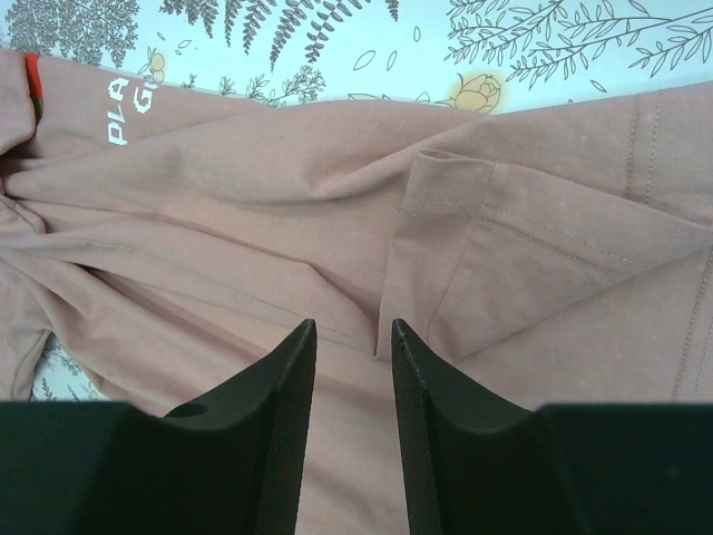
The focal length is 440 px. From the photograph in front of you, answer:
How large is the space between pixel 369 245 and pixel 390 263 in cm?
2.1

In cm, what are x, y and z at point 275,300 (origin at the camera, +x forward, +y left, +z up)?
(22.5, 4.2, -1.4)

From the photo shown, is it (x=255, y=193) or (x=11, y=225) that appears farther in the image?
(x=11, y=225)

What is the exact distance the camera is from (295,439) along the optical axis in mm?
100

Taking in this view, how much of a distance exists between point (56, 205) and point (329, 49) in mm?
205

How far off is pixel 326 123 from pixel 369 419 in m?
0.15

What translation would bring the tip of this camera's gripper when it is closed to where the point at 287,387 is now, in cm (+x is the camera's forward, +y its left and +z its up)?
(-6.0, 1.3, -0.4)

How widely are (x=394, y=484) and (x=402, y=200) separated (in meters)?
0.15

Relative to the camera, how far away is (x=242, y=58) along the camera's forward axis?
227 mm

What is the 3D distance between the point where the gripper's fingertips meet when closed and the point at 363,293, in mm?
68

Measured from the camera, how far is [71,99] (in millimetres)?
263

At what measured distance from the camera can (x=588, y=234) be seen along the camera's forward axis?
0.16m

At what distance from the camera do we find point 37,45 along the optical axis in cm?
28.5

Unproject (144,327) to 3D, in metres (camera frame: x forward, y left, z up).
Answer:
(0.280, 0.137, -0.035)

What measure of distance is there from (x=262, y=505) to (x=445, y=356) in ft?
0.47

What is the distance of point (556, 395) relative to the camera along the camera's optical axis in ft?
0.62

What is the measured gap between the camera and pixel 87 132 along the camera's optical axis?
263 millimetres

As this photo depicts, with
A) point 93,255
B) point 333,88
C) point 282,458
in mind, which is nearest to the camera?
point 282,458

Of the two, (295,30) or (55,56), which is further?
(55,56)

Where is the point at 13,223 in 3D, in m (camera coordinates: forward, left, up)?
(0.280, 0.222, 0.032)

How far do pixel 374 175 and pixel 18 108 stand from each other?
10.20 inches

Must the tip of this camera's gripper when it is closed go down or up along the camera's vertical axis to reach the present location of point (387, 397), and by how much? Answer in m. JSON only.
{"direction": "down", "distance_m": 0.044}

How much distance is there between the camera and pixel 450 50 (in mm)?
187

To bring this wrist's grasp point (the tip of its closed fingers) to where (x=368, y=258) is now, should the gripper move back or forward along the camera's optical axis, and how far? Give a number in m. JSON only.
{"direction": "forward", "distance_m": 0.065}

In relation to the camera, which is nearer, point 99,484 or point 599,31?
point 99,484

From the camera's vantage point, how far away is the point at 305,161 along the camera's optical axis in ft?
0.63

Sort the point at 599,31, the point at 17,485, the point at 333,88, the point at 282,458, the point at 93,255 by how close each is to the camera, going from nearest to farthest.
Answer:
the point at 17,485
the point at 282,458
the point at 599,31
the point at 333,88
the point at 93,255
